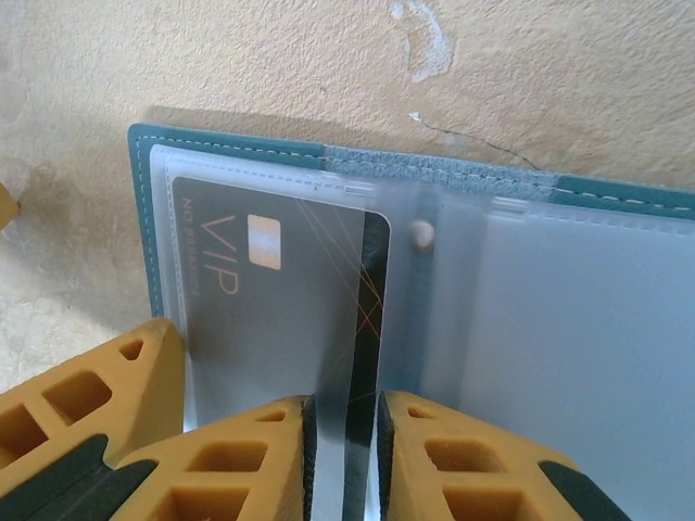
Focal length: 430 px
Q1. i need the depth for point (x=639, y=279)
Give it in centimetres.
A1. 7

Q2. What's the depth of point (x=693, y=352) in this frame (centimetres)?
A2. 7

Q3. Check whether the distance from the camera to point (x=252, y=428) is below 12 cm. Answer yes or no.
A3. Yes

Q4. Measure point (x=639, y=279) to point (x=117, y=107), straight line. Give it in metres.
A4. 0.13

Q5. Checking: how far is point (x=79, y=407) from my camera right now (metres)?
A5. 0.09

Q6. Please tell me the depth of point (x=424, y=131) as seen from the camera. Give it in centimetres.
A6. 8

